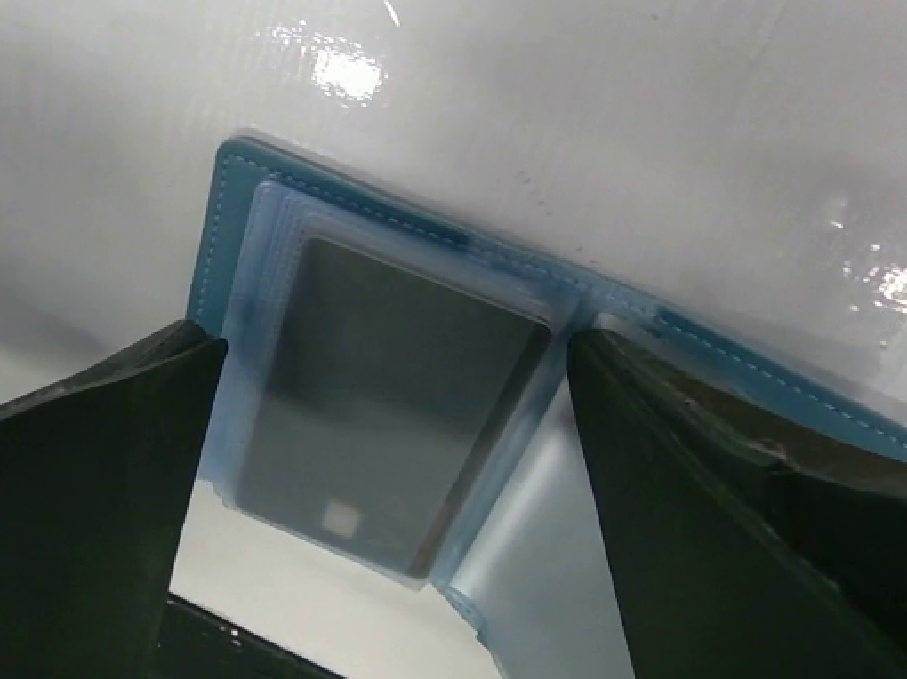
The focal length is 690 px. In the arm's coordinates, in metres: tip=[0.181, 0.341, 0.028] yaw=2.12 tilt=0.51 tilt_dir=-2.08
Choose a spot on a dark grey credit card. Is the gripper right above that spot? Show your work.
Dark grey credit card: at (397, 379)
Where the gripper would land: (406, 334)
Gap right in the picture: about -0.003 m
Gap up in the picture: about -0.014 m
Picture right, in the arm's axes = (cos(yaw), sin(yaw)) = (cos(2.12), sin(2.12)) = (-0.522, 0.853)
Picture up, in the arm's axes = (-sin(yaw), cos(yaw)) = (-0.853, -0.522)
Move = gap right * picture right + gap up * picture up = -0.003 * (-0.522, 0.853) + (-0.014) * (-0.853, -0.522) = (0.014, 0.005) m
Goal = tip + move = (0.181, 0.341) + (0.014, 0.005) = (0.195, 0.346) m
Length of the move = sqrt(0.014^2 + 0.005^2) = 0.015 m
Lined up (within 0.02 m)? 0.015 < 0.02, so yes
